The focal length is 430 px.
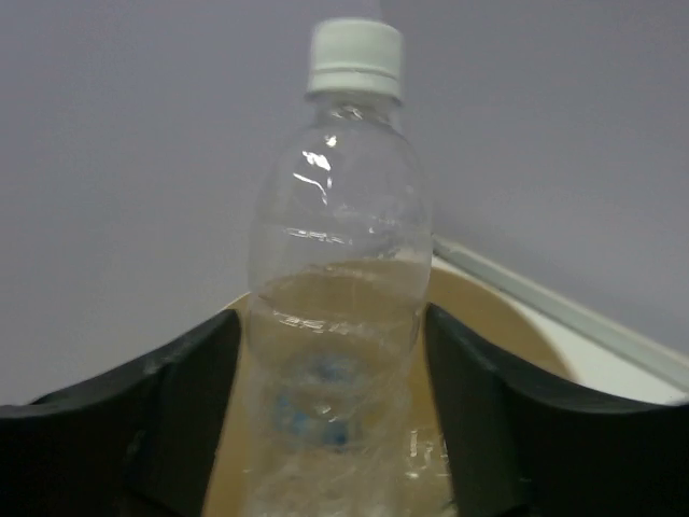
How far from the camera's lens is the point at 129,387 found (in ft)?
0.263

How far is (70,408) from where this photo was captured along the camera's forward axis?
0.066 m

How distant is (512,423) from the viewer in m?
0.068

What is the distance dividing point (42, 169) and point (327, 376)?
0.357 metres

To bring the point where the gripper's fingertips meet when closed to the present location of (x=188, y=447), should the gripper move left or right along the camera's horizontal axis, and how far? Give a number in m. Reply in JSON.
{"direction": "left", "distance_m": 0.032}

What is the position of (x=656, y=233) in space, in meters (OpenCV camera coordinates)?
(0.291, -0.027, 0.396)

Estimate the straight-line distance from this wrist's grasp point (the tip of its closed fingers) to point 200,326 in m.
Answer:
0.045

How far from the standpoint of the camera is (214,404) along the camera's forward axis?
0.120m

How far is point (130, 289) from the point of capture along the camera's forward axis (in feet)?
1.476

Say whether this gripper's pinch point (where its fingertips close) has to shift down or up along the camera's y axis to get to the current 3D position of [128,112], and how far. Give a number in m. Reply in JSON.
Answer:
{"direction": "up", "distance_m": 0.154}

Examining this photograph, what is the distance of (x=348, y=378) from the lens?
5.50 inches

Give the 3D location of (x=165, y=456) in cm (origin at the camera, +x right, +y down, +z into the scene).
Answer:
(-3.8, 4.1, 8.8)

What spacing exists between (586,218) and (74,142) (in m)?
0.501

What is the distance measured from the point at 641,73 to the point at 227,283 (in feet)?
1.498

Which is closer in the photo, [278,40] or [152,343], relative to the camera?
[278,40]

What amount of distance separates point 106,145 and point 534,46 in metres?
0.406

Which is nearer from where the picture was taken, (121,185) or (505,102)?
(121,185)

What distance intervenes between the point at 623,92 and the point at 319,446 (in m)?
0.381

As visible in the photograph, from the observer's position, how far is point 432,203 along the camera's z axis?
25.97 inches

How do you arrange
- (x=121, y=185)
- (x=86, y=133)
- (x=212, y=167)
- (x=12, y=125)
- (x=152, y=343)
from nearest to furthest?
1. (x=12, y=125)
2. (x=86, y=133)
3. (x=121, y=185)
4. (x=212, y=167)
5. (x=152, y=343)

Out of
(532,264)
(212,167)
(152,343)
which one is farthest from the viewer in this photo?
(532,264)

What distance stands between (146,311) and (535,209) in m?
0.462

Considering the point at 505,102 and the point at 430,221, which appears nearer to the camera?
the point at 505,102

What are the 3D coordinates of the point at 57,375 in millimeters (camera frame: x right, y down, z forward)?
(-304, 120, 442)

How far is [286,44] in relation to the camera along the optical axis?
1.439 feet

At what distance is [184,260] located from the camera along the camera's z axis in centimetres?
47.2

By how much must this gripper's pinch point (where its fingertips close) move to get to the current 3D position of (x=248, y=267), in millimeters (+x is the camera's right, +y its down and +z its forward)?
(-116, -12, 375)
